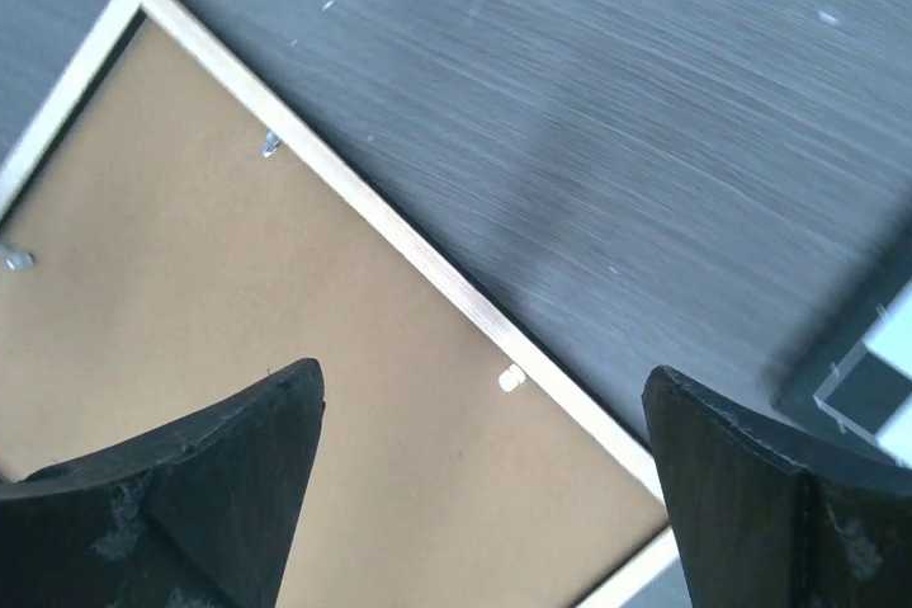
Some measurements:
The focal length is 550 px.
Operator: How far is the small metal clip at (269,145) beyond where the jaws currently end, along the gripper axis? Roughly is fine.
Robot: 18 cm
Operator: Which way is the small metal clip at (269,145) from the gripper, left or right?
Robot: Left
